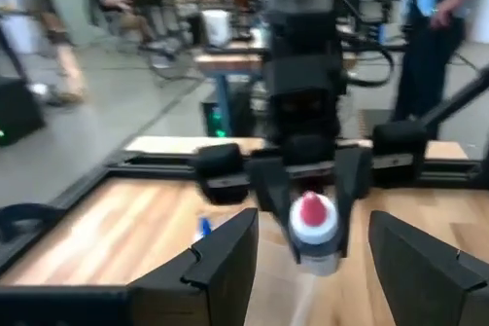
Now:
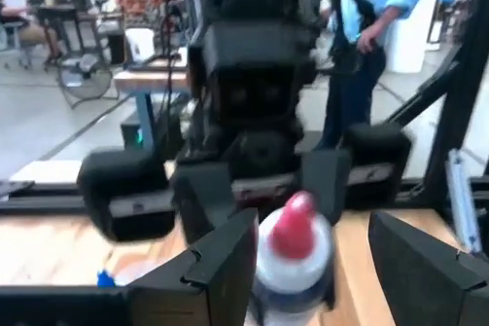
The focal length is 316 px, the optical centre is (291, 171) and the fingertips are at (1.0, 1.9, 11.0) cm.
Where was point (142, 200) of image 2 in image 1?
[228, 179]
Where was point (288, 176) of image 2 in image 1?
[328, 163]
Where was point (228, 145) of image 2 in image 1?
[284, 141]
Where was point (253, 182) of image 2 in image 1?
[302, 167]
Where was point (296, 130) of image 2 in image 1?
[335, 129]
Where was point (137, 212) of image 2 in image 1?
[224, 185]
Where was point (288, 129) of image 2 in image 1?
[328, 129]
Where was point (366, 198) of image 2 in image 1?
[396, 179]
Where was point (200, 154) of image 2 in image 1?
[266, 146]
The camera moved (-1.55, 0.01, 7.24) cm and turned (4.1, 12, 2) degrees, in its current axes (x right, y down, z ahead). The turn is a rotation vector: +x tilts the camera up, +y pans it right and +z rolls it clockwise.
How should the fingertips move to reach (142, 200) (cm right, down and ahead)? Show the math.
In image 1: (228, 179)
Lens distortion: too large to triangulate
Depth by eye: about 17.9 cm
Right of the camera = (x - centre x) * depth / focal length = (142 - 291) * 17.9 / 316 = -8.4 cm
Down from the camera = (y - centre y) * depth / focal length = (200 - 171) * 17.9 / 316 = 1.6 cm
Offset = (right, down, depth) - fingertips = (-8.4, 1.6, 17.9) - (1.0, 1.9, 11.0) = (-9.4, -0.3, 6.9) cm
Would closing now pinch that exact spot? no
